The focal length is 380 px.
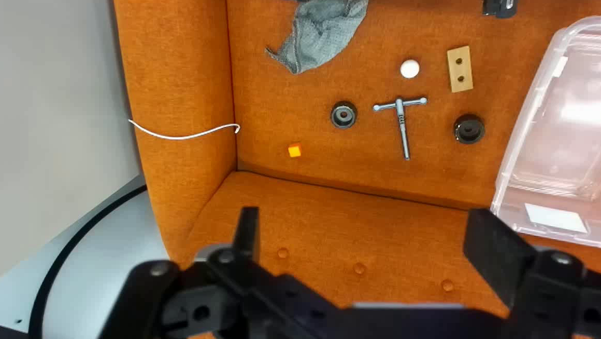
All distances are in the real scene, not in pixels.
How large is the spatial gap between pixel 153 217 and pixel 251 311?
1.323 meters

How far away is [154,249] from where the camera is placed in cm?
120.9

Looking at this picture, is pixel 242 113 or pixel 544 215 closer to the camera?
pixel 544 215

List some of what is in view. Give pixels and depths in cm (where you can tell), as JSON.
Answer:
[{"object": "white ball", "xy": [410, 69], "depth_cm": 79.3}, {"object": "white cord", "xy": [185, 137]}, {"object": "clear plastic bin", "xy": [528, 117]}]

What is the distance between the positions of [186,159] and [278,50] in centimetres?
33.9

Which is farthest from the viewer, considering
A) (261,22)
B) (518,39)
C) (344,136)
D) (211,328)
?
(344,136)

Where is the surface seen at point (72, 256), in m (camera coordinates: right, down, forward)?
(-0.725, 0.276, 1.194)

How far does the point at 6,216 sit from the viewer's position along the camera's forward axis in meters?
0.670

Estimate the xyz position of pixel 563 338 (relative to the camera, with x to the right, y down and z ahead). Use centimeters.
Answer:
(5.3, 3.4, 7.7)

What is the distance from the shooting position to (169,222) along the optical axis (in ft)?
3.356

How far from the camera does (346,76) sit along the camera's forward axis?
0.851 m

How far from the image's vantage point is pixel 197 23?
0.791 meters

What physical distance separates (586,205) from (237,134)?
81.8cm

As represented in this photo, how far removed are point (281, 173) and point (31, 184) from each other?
55.4 cm

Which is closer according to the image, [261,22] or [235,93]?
[261,22]

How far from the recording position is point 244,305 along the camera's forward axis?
0.097 metres

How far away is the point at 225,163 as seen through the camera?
3.300 ft

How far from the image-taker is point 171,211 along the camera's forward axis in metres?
1.001
